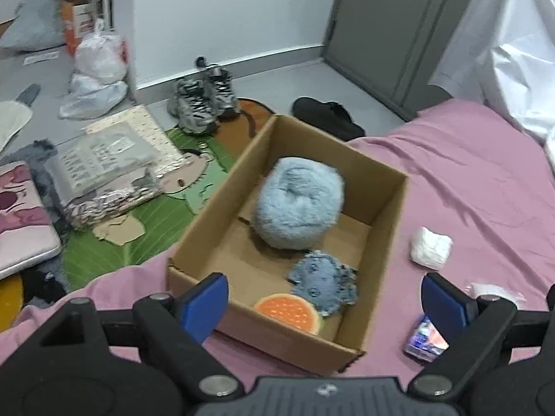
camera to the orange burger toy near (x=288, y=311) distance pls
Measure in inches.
11 in
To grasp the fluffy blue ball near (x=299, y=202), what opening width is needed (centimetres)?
8 cm
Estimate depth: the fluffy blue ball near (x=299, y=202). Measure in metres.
0.32 m
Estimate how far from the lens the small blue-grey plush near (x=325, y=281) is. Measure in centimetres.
32 cm
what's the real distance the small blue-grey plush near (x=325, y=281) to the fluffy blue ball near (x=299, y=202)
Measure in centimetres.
7 cm
